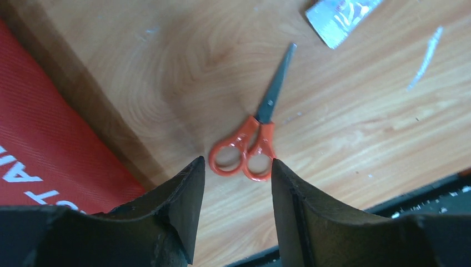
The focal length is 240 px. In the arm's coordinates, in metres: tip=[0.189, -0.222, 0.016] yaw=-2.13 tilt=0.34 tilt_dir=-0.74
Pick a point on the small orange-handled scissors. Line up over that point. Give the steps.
Small orange-handled scissors: pixel (237, 141)
Where the gripper would land: (236, 155)
Gap right in the picture ≈ 0.001 m
Gap up in the picture ≈ 0.012 m
Picture right, in the arm's axes = (cos(yaw), sin(yaw)) = (cos(-2.13), sin(-2.13)) = (-0.531, -0.848)
Picture up, in the arm's axes = (-sin(yaw), cos(yaw)) = (0.848, -0.531)
Move = gap right * picture right + gap up * picture up = 0.001 * (-0.531, -0.848) + 0.012 * (0.848, -0.531) = (0.010, -0.007) m
Goal = tip + move = (0.189, -0.222) + (0.010, -0.007) = (0.199, -0.229) m
Length of the move = sqrt(0.010^2 + (-0.007)^2) = 0.012 m
Already lined up (within 0.02 m)? 0.012 < 0.02, so yes
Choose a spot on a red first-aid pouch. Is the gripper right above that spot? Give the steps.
Red first-aid pouch: pixel (61, 169)
Where the gripper would land: (236, 155)
Gap right in the picture ≈ -0.080 m
Gap up in the picture ≈ 0.023 m (measured in the arm's xy plane; from this camera angle, the point appears below the landing spot)
Picture right, in the arm's axes = (cos(yaw), sin(yaw)) = (cos(-2.13), sin(-2.13)) = (-0.531, -0.848)
Picture up, in the arm's axes = (-sin(yaw), cos(yaw)) = (0.848, -0.531)
Move = gap right * picture right + gap up * picture up = -0.080 * (-0.531, -0.848) + 0.023 * (0.848, -0.531) = (0.062, 0.056) m
Goal = tip + move = (0.189, -0.222) + (0.062, 0.056) = (0.251, -0.166) m
Length of the move = sqrt(0.062^2 + 0.056^2) = 0.084 m
Lined up (within 0.02 m)? 0.084 >= 0.02, so no
